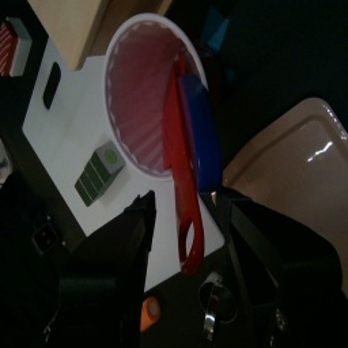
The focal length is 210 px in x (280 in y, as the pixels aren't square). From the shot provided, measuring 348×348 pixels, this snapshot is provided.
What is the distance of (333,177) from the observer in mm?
226

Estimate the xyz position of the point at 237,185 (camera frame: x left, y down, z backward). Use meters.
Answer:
(-0.081, 0.011, -0.277)

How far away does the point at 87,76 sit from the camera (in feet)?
1.12

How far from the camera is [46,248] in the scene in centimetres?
50.1

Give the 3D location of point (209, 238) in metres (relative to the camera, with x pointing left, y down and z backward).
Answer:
(-0.053, 0.073, -0.323)

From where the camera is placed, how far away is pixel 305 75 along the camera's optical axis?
21.4 centimetres

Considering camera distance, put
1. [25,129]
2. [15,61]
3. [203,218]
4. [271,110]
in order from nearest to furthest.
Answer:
1. [271,110]
2. [203,218]
3. [15,61]
4. [25,129]

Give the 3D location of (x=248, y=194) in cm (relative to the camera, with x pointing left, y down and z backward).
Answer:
(-9.4, 2.0, -27.5)

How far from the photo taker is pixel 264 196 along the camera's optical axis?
26.6cm

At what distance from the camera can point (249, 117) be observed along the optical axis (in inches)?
9.82

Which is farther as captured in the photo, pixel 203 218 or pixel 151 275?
pixel 151 275

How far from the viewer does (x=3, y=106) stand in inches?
18.91

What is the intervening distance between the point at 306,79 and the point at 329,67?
2.0cm

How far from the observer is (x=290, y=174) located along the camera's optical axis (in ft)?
0.80

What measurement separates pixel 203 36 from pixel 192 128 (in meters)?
0.16

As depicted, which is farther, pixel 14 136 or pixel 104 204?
pixel 14 136

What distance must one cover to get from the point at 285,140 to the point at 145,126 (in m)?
0.16

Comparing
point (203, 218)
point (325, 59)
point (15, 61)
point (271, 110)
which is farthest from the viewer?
point (15, 61)

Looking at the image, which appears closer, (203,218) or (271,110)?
(271,110)

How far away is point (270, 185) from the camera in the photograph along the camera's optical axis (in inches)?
10.19

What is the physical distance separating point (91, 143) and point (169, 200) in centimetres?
16.4

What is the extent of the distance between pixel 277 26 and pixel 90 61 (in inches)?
10.45

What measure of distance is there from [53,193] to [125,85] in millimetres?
369
